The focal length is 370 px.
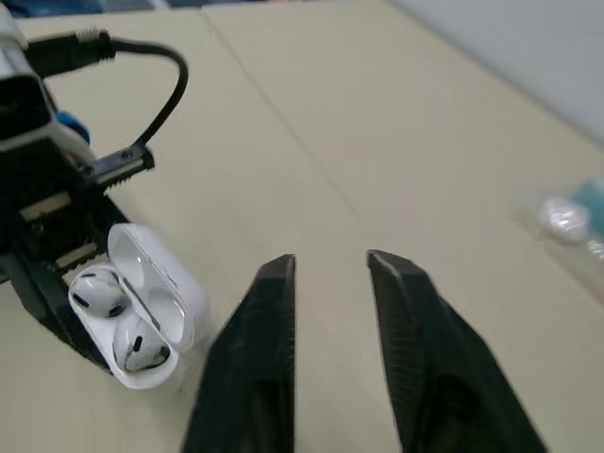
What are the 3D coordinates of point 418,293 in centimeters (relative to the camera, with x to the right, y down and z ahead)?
(2.2, 1.3, 7.2)

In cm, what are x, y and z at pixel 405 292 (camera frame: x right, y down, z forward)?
(2.0, 1.3, 7.3)

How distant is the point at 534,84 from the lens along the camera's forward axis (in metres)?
0.552

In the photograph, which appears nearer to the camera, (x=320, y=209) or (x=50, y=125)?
(x=50, y=125)

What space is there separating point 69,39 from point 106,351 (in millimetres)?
123

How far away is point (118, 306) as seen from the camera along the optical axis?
13.3cm

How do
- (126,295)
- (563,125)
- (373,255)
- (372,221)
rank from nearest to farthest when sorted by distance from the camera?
(373,255), (126,295), (372,221), (563,125)

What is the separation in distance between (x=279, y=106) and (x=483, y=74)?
0.345m

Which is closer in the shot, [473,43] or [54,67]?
[54,67]

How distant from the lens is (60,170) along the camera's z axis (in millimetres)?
161

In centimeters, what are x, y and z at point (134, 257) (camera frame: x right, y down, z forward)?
(-6.0, 1.1, 13.1)

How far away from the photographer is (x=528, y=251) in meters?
0.348

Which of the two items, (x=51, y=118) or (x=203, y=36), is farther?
(x=203, y=36)

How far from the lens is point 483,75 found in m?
0.566

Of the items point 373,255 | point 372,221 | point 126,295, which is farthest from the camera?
point 372,221

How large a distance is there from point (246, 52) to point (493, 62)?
395mm

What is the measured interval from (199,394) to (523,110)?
59.4 cm

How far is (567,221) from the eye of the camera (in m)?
0.367

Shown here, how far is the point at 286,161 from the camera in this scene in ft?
1.271

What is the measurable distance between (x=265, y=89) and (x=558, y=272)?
381 millimetres

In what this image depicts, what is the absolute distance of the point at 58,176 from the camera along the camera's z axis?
0.160 m

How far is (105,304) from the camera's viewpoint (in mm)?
133

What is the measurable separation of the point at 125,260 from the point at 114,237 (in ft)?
0.035
